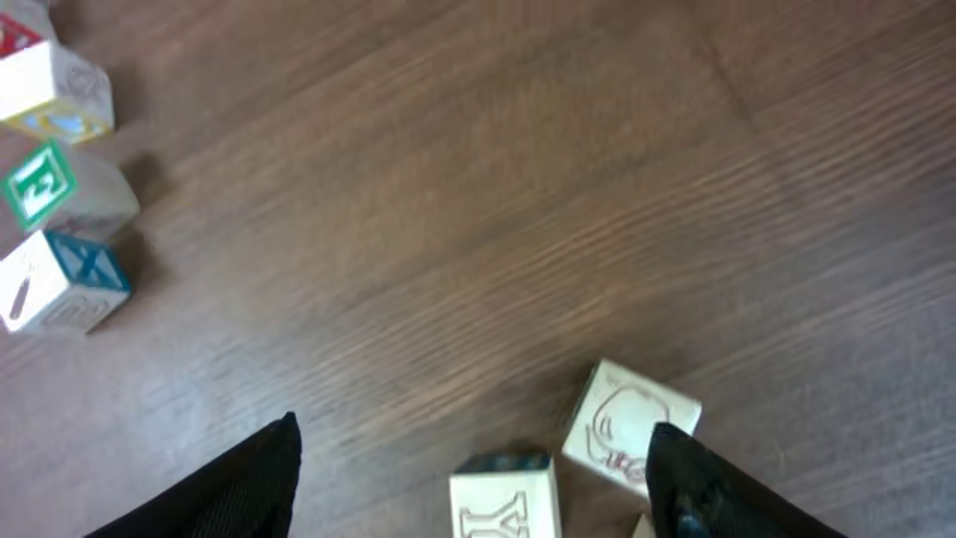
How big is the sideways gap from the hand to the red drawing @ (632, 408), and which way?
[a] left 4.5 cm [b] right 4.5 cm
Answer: b
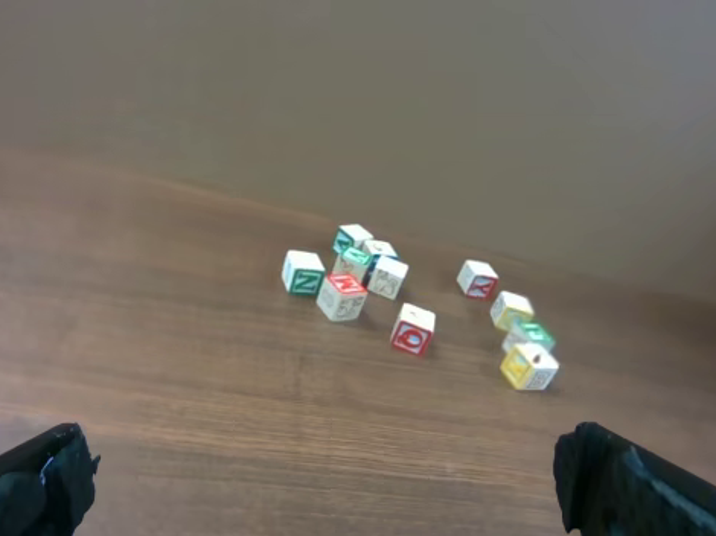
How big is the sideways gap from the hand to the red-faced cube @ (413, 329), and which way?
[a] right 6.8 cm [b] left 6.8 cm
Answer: a
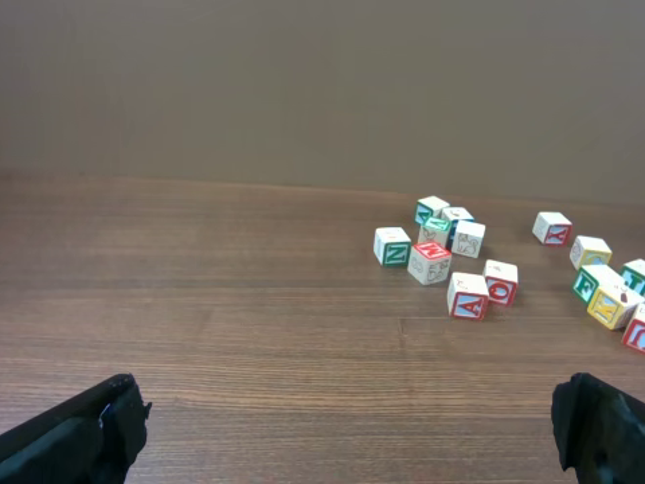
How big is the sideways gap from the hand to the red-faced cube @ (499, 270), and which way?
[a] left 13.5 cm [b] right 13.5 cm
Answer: b
